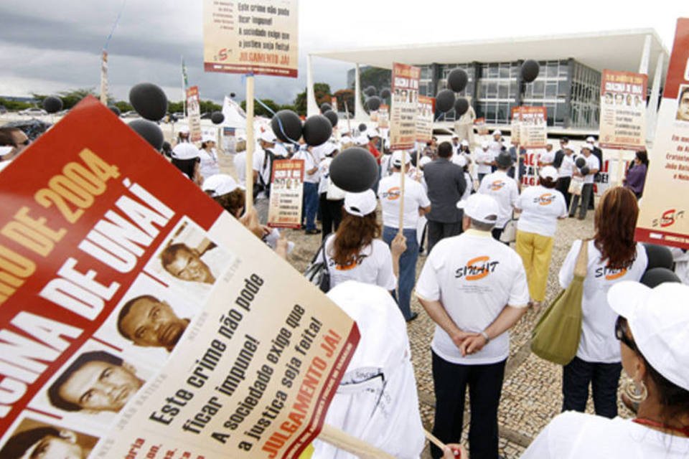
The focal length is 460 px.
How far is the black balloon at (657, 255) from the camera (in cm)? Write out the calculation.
Edges: (647, 257), (673, 257)
Real size ≈ 17.9 cm
Apparent size = 673 - 647 = 26 px
Depth = focal length × real size / apparent size = 460 × 17.9 / 26 = 316.7 cm
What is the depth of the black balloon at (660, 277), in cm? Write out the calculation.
Edges: (640, 282), (677, 275)
Real size ≈ 23.6 cm
Apparent size = √((677 - 640)² + (282 - 275)²) = 38 px
Depth = focal length × real size / apparent size = 460 × 23.6 / 38 = 285.7 cm
